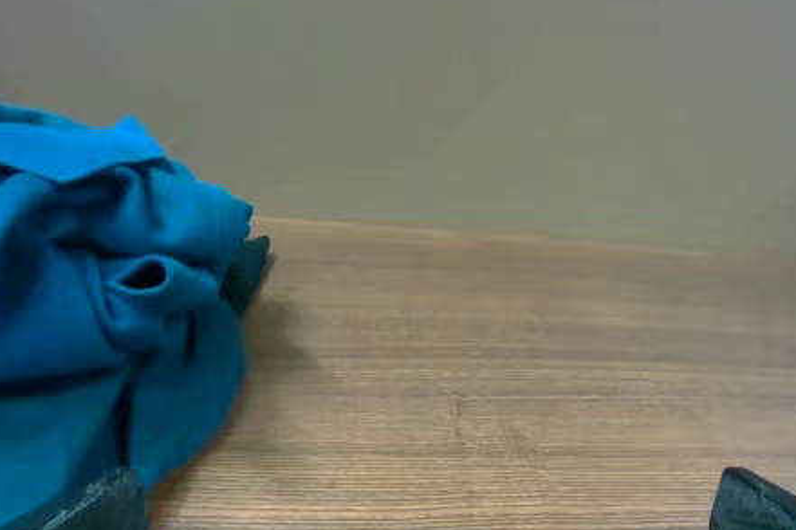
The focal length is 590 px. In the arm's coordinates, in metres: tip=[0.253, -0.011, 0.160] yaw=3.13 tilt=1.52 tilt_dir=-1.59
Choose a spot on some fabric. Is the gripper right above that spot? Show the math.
Fabric: at (49, 359)
Where the gripper would land: below the image
Offset right in the image ≈ -0.155 m
Offset up in the image ≈ 0.136 m
Image right, in the arm's axes = (cos(yaw), sin(yaw)) = (cos(3.13), sin(3.13)) = (-1.000, 0.012)
Image up, in the arm's axes = (-sin(yaw), cos(yaw)) = (-0.012, -1.000)
Move = offset right × image right + offset up × image up = -0.155 × (-1.000, 0.012) + 0.136 × (-0.012, -1.000) = (0.153, -0.138) m
Target = tip + move = (0.253, -0.011) + (0.153, -0.138) = (0.406, -0.149) m
Length of the move = √(0.153² + (-0.138)²) = 0.206 m
Lined up (within 0.02 m)? 0.206 ≥ 0.02, so no
